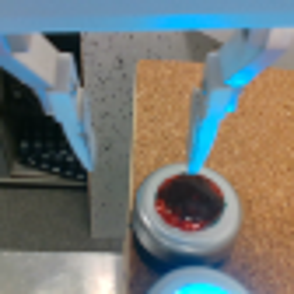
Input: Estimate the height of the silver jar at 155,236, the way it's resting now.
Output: 4 cm
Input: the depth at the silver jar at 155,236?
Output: 21 cm
